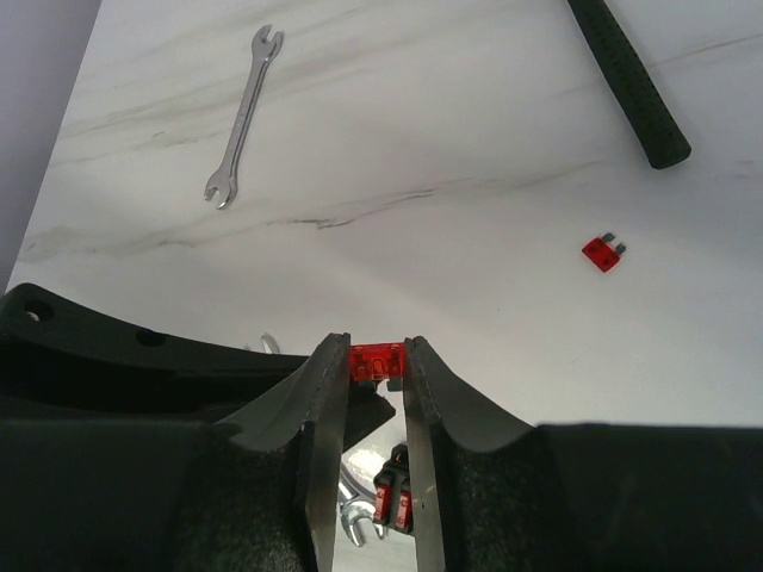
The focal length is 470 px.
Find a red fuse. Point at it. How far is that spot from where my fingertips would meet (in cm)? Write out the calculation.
Where the fingertips would meet: at (367, 345), depth ≈ 14.9 cm
Red fuse: at (600, 250), depth ≈ 27.0 cm
Forward = object depth - fingertip depth = 27.0 - 14.9 = 12.1 cm
Right of the fingertips ≈ 13.0 cm
Down from the fingertips ≈ -4.0 cm
Straight-line distance = sqrt(forward^2 + right^2 + down^2) = sqrt(12.1^2 + 13.0^2 + (-4.0)^2) = 18.2 cm
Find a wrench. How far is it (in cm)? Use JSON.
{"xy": [223, 181], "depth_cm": 40.4}
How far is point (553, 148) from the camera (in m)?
0.287
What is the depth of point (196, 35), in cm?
43.8
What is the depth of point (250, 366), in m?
0.160
